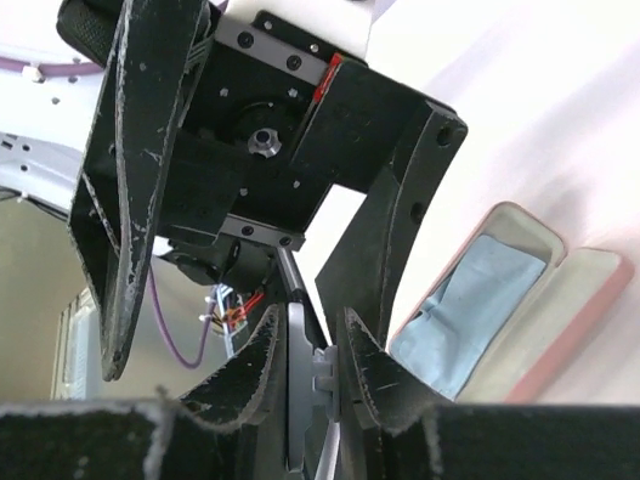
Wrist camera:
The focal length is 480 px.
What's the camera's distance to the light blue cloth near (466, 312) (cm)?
38.6 centimeters

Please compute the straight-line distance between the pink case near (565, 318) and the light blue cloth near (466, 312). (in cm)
8.0 centimeters

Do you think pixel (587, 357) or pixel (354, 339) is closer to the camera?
Pixel (354, 339)

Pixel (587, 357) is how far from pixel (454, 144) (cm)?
23.7 centimeters

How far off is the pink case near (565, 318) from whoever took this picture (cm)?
32.3 centimeters

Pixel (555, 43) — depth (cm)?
49.0 centimeters

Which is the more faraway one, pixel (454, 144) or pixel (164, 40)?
Pixel (454, 144)

